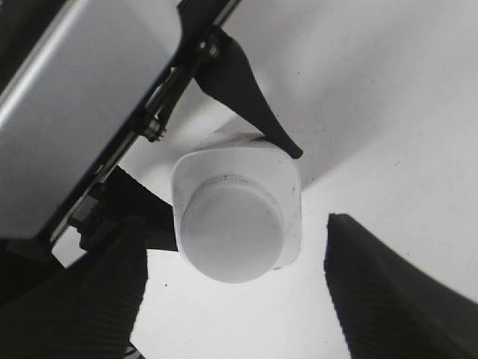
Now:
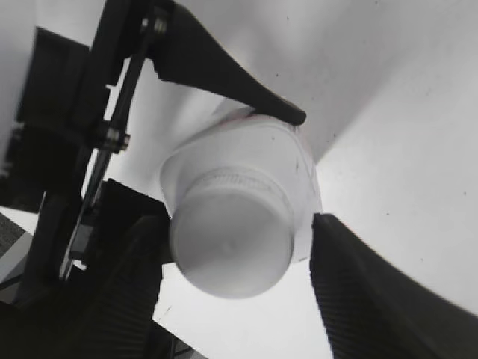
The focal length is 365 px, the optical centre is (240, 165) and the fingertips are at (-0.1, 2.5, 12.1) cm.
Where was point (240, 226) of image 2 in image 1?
[244, 222]
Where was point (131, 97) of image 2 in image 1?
[176, 100]
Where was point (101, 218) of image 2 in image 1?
[106, 195]
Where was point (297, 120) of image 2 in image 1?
[296, 154]
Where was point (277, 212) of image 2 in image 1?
[277, 218]
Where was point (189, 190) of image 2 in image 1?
[203, 185]
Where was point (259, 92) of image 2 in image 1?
[273, 123]
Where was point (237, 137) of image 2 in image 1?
[250, 154]
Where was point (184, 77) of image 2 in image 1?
[222, 96]
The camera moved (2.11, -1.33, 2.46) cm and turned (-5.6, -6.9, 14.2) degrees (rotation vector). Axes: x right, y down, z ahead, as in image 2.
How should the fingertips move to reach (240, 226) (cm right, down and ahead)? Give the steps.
Same point in image 1: (244, 222)
Lens distortion: small
Without the rotation = (244, 222) rotated by (5.6, 6.9, -14.2) degrees = (297, 178)
Parallax in x = 297 - 240 = 57 px
Pixels from centre = 297 - 240 = 57 px
Depth = (focal length * move right - pixels from centre * move ahead) / parallax = (365 * 2.11 - 57 * 2.46) / 57 = (770.15 - 140.22) / 57 = 629.93 / 57 = 11.1 cm
Right of the camera = (x - centre x) * depth / focal length = (240 - 240) * 11.1 / 365 = 0.0 cm
Down from the camera = (y - centre y) * depth / focal length = (226 - 165) * 11.1 / 365 = 1.9 cm
Offset = (right, down, depth) - fingertips = (0.0, 1.9, 11.1) - (-0.1, 2.5, 12.1) = (0.1, -0.6, -1.0) cm
Would closing now pinch that exact spot? maybe
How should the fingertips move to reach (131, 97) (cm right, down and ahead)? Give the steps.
Same point in image 1: (176, 100)
Lens distortion: small
Without the rotation = (176, 100) rotated by (5.6, 6.9, -14.2) degrees = (201, 77)
Parallax in x = 201 - 131 = 70 px
Pixels from centre = 201 - 240 = -39 px
Depth = (focal length * move right - pixels from centre * move ahead) / parallax = (365 * 2.11 - (-39) * 2.46) / 70 = (770.15 - (-95.94)) / 70 = 866.09 / 70 = 12.4 cm
Right of the camera = (x - centre x) * depth / focal length = (131 - 240) * 12.4 / 365 = -3.7 cm
Down from the camera = (y - centre y) * depth / focal length = (97 - 165) * 12.4 / 365 = -2.3 cm
Offset = (right, down, depth) - fingertips = (-3.7, -2.3, 12.4) - (-0.1, 2.5, 12.1) = (-3.6, -4.8, 0.3) cm
Would closing now pinch that exact spot? no
